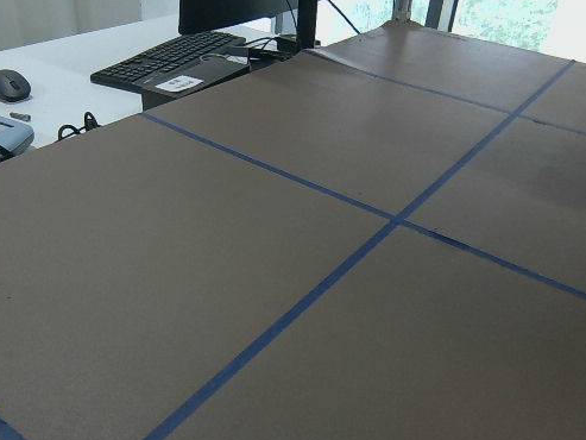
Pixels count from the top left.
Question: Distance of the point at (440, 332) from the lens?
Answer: about 44.7 cm

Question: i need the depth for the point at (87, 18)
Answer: about 221.0 cm

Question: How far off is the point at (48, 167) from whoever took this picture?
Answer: about 62.1 cm

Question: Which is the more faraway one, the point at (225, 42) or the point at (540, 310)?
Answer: the point at (225, 42)

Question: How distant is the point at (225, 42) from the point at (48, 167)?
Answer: about 75.9 cm

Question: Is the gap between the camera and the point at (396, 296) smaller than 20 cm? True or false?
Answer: false

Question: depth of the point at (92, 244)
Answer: about 50.8 cm

